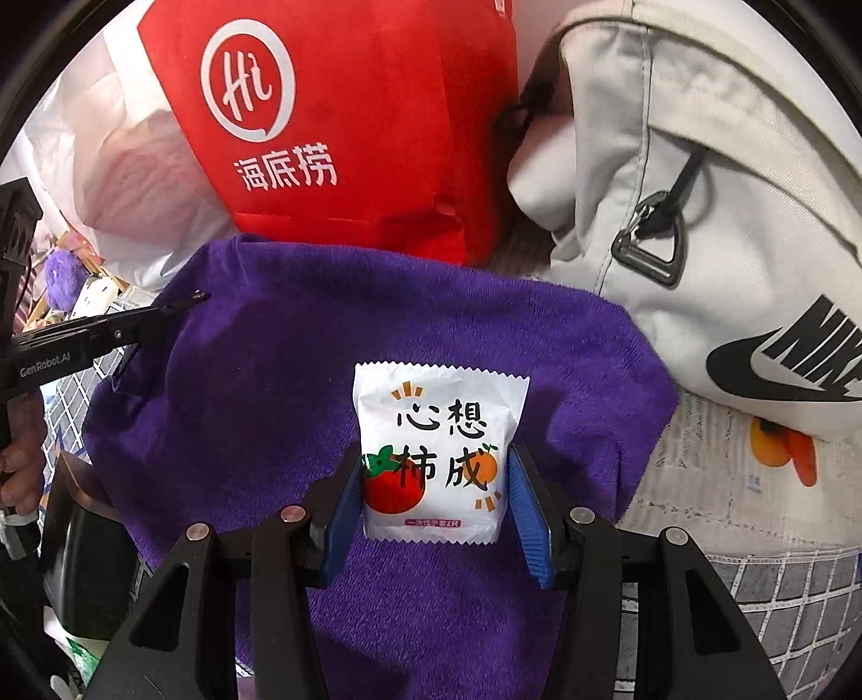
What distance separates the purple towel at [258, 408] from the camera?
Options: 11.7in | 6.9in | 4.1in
6.9in
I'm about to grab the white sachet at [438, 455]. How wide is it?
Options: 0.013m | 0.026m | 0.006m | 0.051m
0.051m
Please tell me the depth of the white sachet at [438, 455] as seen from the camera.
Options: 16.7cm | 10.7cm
10.7cm
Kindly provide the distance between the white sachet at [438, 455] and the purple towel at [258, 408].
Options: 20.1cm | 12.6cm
12.6cm
